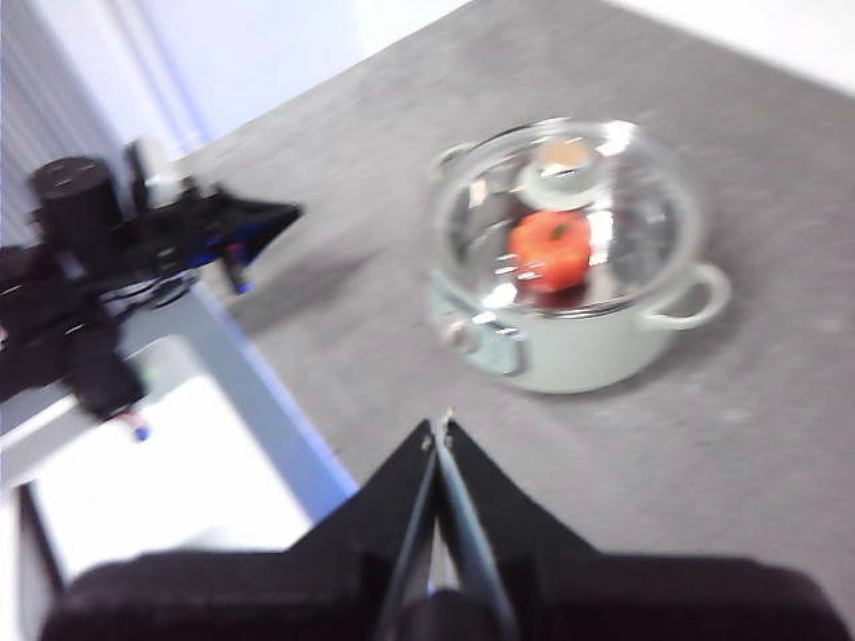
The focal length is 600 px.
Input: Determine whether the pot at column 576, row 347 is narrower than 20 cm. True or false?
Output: false
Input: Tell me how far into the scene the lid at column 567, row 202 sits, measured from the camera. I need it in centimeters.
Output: roughly 49.5 cm
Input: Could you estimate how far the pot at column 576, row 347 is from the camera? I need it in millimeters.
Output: roughly 488 mm
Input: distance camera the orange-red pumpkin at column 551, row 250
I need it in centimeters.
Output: roughly 55.1 cm
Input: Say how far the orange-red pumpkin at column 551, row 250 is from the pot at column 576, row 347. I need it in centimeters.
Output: roughly 10.8 cm
